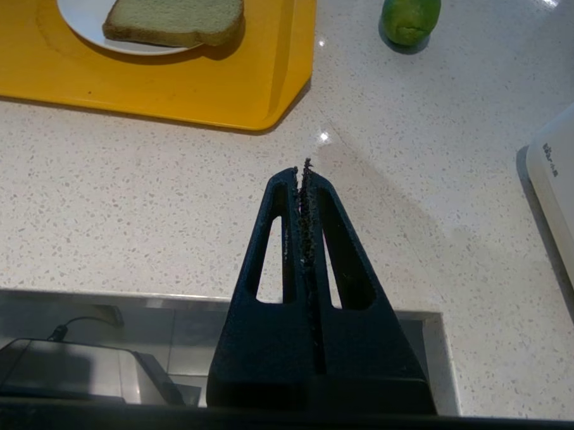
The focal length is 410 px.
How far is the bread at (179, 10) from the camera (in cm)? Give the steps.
Actual size ≈ 13.8 cm
Endpoints: (113, 4), (243, 17)
Size in the image = √((243 - 113)² + (17 - 4)²) = 131 px
Distance from the camera = focal length × actual size / size in the image = 410 × 13.8 / 131 = 43.2 cm
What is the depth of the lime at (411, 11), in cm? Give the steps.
Actual size ≈ 6.0 cm
Endpoints: (384, 2), (436, 20)
Size in the image = √((436 - 384)² + (20 - 2)²) = 55 px
Distance from the camera = focal length × actual size / size in the image = 410 × 6.0 / 55 = 44.7 cm
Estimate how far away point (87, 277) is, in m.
0.325
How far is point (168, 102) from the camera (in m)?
0.409
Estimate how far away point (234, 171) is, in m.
0.382
